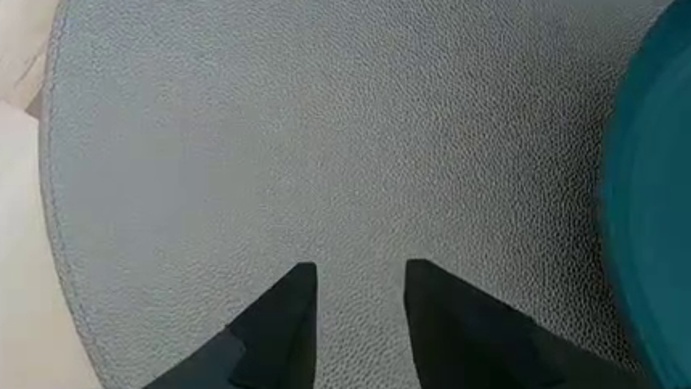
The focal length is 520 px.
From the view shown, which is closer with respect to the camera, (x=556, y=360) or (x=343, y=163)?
(x=556, y=360)

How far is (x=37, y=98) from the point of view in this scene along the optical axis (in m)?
0.182

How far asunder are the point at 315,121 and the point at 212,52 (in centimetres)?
4.7

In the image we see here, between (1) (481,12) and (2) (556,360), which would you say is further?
(1) (481,12)

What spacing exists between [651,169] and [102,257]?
0.624ft

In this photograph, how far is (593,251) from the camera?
179 mm

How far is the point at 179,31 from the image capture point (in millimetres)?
192

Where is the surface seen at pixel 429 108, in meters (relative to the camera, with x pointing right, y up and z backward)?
(0.030, 0.031, -0.192)

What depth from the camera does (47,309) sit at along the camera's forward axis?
0.166 m

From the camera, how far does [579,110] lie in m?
0.196

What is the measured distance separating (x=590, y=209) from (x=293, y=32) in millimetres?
124

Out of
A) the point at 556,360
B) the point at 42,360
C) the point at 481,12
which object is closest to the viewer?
the point at 556,360

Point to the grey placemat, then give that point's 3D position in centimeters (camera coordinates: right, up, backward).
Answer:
[327, 95], at (-0.7, 3.6, -19.1)

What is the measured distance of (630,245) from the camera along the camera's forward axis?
17.3 cm

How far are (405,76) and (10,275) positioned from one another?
0.155 m

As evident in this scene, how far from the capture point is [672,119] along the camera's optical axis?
0.187 m

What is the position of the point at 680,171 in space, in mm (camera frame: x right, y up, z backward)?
(115, 8, -185)

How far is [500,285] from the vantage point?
0.175 meters
